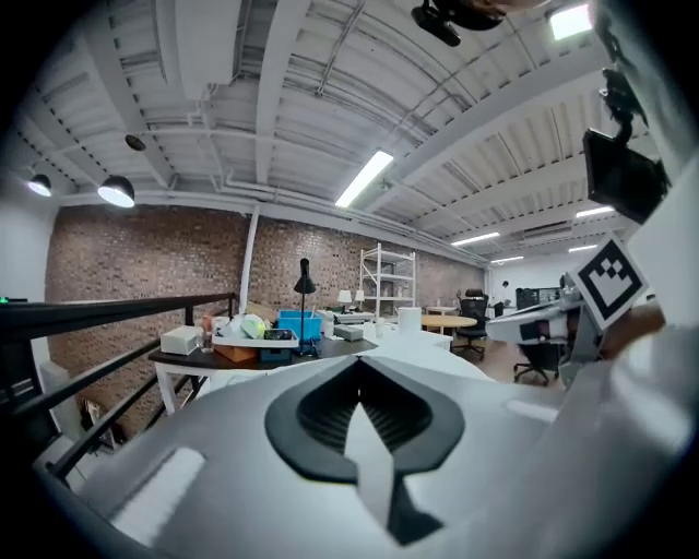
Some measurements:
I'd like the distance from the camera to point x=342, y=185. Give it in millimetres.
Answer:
~2732 millimetres.
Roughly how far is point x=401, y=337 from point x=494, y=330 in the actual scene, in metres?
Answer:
~1.019 metres.
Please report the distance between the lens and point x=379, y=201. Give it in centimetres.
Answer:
~268.5 centimetres.
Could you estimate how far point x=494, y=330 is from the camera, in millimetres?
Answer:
~165 millimetres.
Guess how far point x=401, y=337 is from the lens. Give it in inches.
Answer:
~43.3 inches.
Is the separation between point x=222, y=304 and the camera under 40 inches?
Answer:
No.
